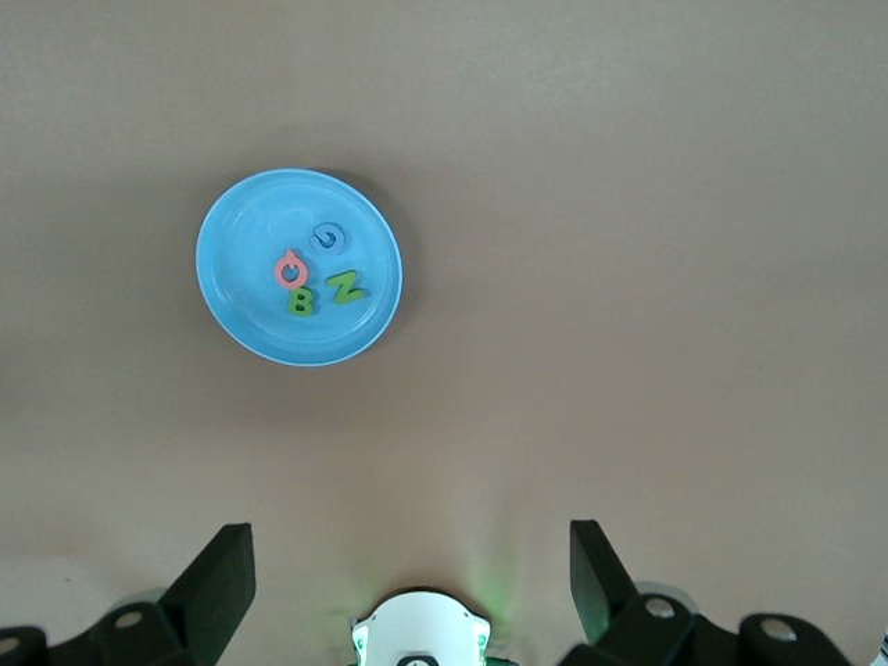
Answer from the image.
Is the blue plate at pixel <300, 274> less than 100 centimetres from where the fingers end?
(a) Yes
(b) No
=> a
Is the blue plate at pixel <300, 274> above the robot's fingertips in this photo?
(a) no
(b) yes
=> b
